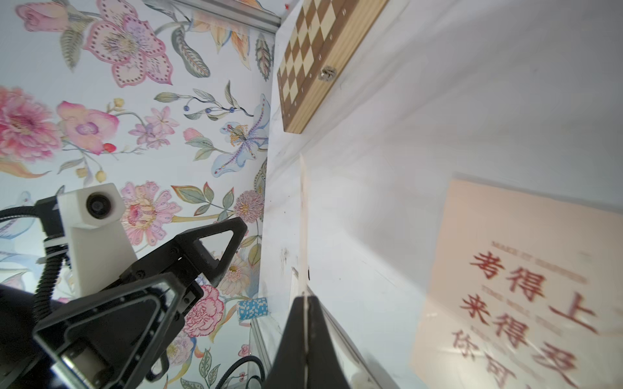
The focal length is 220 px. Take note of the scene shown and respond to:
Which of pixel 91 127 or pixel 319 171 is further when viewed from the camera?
pixel 91 127

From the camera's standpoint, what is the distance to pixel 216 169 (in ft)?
1.891

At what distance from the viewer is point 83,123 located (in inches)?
18.03

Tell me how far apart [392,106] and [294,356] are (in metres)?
0.188

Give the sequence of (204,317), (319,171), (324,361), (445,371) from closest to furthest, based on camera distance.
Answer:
(324,361), (445,371), (319,171), (204,317)

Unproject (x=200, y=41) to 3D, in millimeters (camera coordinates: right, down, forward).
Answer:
(-246, -319, 514)

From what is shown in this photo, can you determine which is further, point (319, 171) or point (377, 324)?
point (319, 171)

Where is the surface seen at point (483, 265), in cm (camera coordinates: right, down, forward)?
(10.5, 4.3, 12.7)

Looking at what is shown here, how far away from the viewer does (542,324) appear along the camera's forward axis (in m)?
0.105

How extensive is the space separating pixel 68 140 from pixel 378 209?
625mm

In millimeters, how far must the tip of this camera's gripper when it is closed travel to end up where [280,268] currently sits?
364

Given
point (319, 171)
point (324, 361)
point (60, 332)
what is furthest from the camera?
point (319, 171)

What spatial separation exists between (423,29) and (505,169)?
0.114 m

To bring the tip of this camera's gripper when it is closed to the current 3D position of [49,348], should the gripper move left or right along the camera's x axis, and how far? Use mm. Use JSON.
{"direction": "left", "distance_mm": 128}

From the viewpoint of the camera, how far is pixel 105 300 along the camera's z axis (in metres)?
0.115

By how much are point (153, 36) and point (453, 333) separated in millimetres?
677

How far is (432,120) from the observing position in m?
0.157

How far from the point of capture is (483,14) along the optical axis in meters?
0.130

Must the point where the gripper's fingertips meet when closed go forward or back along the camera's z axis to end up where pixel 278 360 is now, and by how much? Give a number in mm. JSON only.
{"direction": "back", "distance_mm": 31}

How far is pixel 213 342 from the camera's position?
0.649 metres

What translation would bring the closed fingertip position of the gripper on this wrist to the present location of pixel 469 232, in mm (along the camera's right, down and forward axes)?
(101, -24, 39)

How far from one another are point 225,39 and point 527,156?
2.007 feet

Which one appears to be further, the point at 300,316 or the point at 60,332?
the point at 60,332

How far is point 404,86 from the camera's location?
179 millimetres

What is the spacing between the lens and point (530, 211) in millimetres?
110

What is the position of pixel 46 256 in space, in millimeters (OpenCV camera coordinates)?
(-173, 44, 145)

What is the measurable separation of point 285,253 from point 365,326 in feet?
0.739
